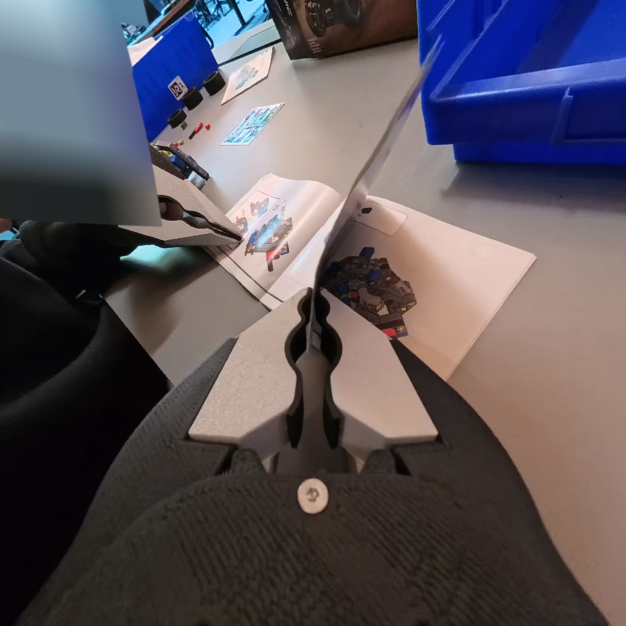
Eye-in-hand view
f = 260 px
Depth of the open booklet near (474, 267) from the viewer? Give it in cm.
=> approximately 14.1 centimeters
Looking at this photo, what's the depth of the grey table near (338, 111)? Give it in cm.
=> approximately 29.0 centimeters
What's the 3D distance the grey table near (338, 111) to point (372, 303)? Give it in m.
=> approximately 0.253 meters
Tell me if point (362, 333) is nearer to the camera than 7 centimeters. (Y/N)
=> N
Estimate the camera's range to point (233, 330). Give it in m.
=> approximately 0.199 meters
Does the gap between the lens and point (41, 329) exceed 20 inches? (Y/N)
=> N
